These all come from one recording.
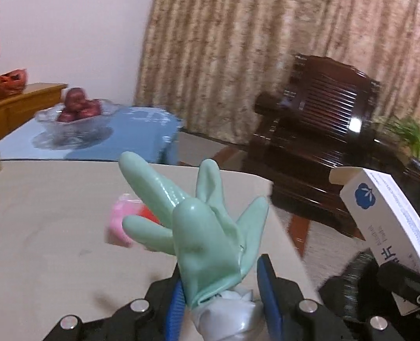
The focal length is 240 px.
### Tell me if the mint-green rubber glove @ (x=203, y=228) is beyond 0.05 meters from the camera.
yes

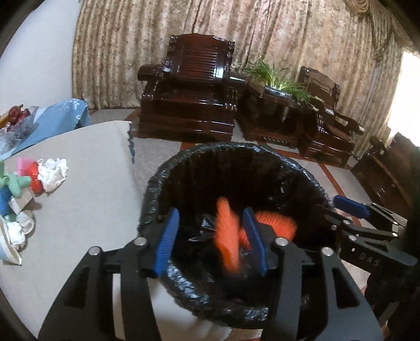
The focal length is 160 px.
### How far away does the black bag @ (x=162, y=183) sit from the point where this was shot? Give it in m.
0.22 meters

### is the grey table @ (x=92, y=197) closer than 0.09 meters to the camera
no

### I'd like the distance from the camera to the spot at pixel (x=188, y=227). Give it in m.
0.34 meters

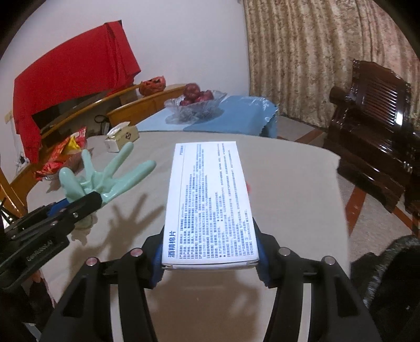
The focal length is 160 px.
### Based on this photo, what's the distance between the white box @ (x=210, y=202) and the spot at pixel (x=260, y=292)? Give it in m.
0.14 meters

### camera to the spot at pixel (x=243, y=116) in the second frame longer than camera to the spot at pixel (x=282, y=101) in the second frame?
yes

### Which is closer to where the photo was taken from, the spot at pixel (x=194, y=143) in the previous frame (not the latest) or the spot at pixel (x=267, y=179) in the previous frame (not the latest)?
the spot at pixel (x=267, y=179) in the previous frame (not the latest)

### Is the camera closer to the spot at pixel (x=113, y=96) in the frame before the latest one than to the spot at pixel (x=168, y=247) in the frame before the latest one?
no

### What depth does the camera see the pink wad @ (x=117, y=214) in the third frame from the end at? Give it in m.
0.32 meters

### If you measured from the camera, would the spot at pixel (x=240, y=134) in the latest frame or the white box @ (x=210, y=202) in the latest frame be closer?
the white box @ (x=210, y=202) in the latest frame

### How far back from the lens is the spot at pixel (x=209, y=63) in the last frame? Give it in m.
1.63 meters

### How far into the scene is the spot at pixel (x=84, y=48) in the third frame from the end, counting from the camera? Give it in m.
1.62 meters

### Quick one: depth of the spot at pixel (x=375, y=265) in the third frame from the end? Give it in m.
0.31 meters

